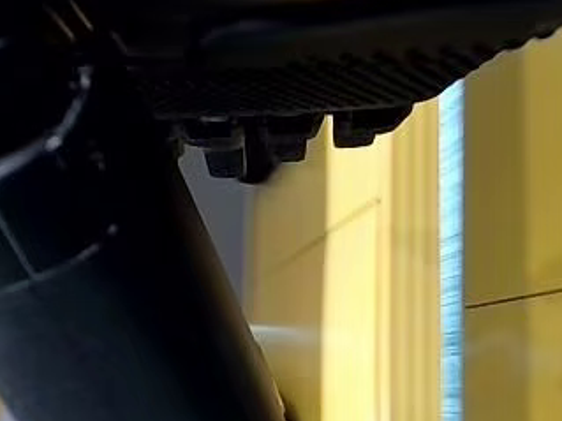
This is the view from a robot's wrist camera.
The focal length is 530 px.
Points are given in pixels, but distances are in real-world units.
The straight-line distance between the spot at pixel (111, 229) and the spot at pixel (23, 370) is 0.9 inches.
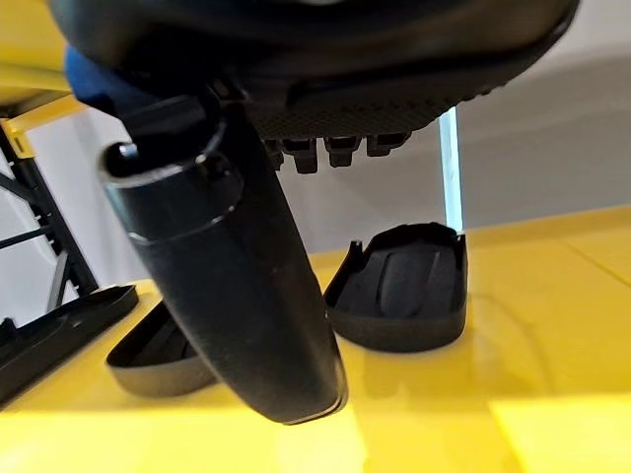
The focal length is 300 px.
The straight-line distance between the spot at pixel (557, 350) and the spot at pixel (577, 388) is 1.5 inches.
